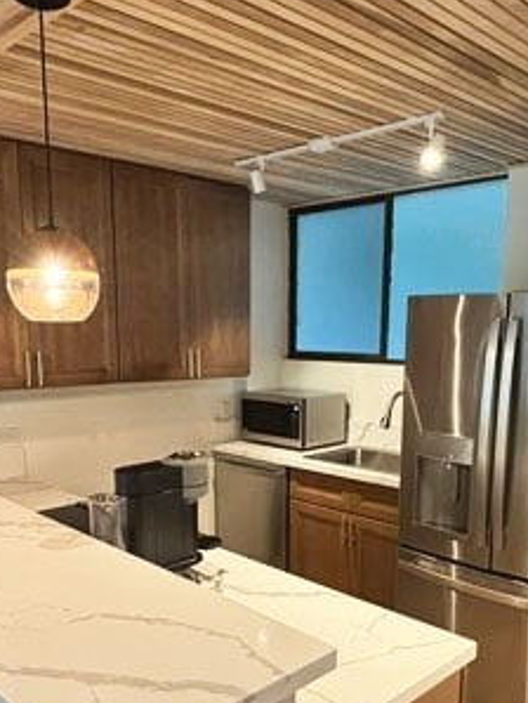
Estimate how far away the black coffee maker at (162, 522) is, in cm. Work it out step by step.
Opposite edges: (159, 459), (160, 566)
Physical size ≈ 30.3 cm
Size in pixels = sqrt((160 - 159)^2 + (566 - 459)^2) = 107 px
Focal length ≈ 620 px
Distance = focal length * physical size / size in pixels = 620 * 30.3 / 107 = 175.6 cm
